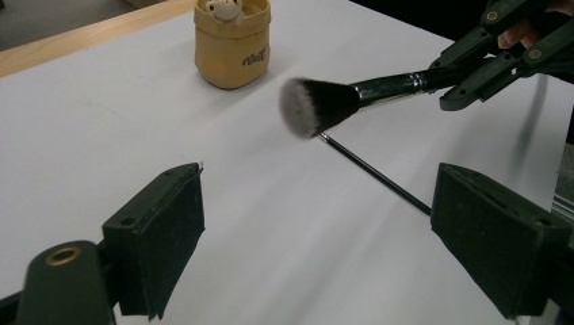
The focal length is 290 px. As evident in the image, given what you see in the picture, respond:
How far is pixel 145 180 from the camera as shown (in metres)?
0.24

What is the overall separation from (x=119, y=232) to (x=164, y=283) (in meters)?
0.02

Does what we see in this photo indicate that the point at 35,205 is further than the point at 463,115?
No

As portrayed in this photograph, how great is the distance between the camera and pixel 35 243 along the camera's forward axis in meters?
0.20

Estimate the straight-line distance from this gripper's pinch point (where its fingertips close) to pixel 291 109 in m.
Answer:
0.03

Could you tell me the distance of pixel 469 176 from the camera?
83 mm

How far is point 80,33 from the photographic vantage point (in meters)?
0.41

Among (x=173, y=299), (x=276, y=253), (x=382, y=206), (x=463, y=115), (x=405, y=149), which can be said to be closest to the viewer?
(x=173, y=299)

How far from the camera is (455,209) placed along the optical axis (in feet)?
0.27

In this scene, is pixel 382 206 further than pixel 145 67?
No

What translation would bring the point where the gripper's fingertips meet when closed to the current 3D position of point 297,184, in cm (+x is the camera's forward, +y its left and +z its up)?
(14.0, 0.1, -1.2)

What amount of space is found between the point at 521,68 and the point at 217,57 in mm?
249

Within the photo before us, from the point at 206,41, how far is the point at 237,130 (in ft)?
0.31

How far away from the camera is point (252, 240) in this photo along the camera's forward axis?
0.22m

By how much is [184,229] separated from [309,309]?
140mm

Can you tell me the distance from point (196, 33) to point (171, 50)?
90 millimetres

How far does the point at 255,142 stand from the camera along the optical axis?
0.920 ft

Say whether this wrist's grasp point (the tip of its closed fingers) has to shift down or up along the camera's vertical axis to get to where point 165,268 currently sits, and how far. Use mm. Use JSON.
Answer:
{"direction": "down", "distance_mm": 19}

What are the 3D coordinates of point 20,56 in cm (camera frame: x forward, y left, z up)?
(36.6, 33.3, 13.3)

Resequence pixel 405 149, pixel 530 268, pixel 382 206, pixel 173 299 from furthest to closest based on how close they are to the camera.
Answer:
pixel 405 149 > pixel 382 206 > pixel 173 299 > pixel 530 268

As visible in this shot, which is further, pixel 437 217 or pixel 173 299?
pixel 173 299

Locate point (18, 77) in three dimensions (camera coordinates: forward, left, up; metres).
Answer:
(0.311, 0.286, 0.090)

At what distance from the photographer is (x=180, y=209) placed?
80 millimetres

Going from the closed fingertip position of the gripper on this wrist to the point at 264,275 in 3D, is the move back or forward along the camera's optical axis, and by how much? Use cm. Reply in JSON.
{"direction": "forward", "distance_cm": 8.9}

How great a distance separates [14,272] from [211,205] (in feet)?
0.43

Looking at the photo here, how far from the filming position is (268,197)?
24.3 centimetres

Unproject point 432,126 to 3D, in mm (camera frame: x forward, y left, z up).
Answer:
(317, -157, 39)
